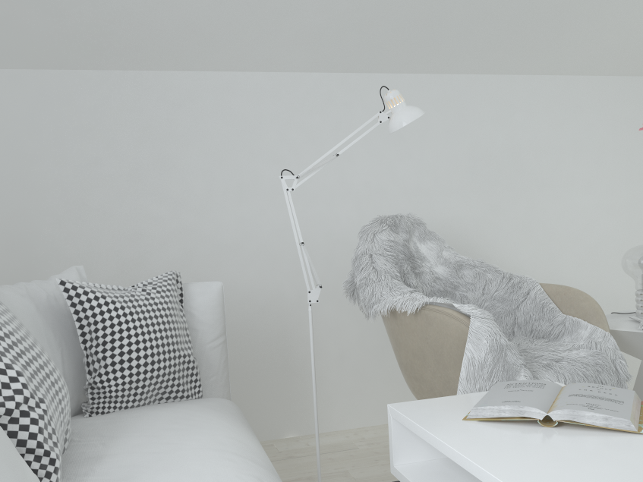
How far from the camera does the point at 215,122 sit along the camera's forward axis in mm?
2913

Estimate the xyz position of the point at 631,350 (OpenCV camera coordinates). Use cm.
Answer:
(112, 40, 241)

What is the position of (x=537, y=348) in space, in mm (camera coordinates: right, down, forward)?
(709, 352, 2194)

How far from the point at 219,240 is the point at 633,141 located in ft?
7.17

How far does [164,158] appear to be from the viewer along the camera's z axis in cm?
286

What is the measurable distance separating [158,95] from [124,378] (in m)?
1.42

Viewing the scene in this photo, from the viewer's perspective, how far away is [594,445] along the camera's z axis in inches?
46.4

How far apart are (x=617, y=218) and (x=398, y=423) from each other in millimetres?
2401

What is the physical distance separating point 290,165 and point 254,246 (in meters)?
0.39

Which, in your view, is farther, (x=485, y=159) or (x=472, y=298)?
(x=485, y=159)

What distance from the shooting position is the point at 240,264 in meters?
2.94

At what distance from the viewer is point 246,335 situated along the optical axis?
2.95 meters

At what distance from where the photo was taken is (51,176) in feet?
9.01

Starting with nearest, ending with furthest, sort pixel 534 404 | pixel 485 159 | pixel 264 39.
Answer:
pixel 534 404, pixel 264 39, pixel 485 159

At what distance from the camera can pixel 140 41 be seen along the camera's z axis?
2.70 meters

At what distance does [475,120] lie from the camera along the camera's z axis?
3227 mm

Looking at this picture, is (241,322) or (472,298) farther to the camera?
(241,322)

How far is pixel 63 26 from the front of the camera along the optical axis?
8.47 feet

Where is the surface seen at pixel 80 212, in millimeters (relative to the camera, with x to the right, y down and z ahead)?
(-984, -114, 2776)

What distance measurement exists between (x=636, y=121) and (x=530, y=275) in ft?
3.28

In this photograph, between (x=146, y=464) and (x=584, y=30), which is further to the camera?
(x=584, y=30)

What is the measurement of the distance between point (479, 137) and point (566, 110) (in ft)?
1.66

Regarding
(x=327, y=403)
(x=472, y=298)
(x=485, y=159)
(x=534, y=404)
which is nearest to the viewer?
(x=534, y=404)
